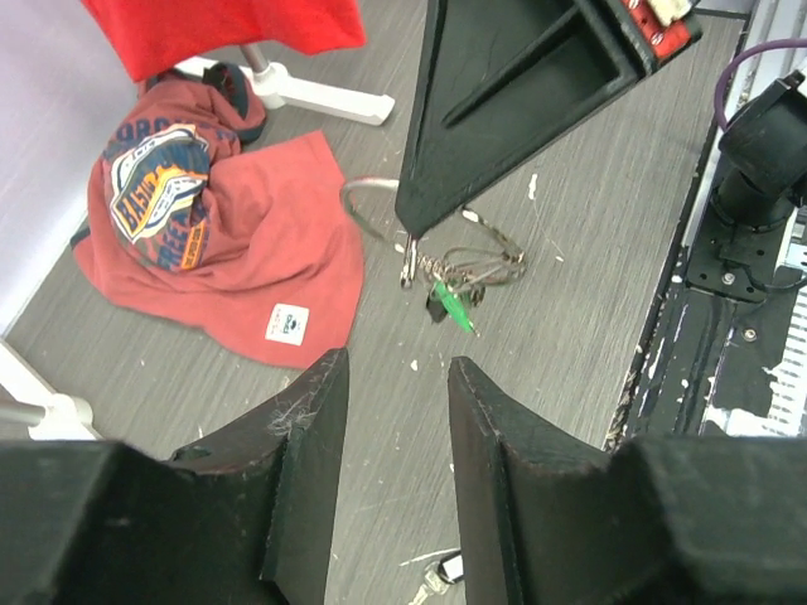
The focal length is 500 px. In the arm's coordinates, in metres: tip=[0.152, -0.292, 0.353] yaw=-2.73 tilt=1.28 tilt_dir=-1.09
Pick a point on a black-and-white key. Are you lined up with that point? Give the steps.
Black-and-white key: at (444, 574)
Spot straight below the gripper: (481, 458)
Offset right in the picture ≈ -0.037 m
Offset up in the picture ≈ -0.096 m
Picture right, in the arm's axes = (cos(yaw), sin(yaw)) = (cos(-2.73), sin(-2.73)) = (-0.916, -0.400)
Picture up, in the arm's axes = (-sin(yaw), cos(yaw)) = (0.400, -0.916)
Move = offset right × picture right + offset up × picture up = -0.037 × (-0.916, -0.400) + (-0.096) × (0.400, -0.916) = (-0.005, 0.103) m
New position = tip + move = (0.152, -0.292) + (-0.005, 0.103) = (0.147, -0.189) m
Length of the move = √((-0.005)² + 0.103²) = 0.103 m
Lined up (within 0.02 m)? 0.103 ≥ 0.02, so no
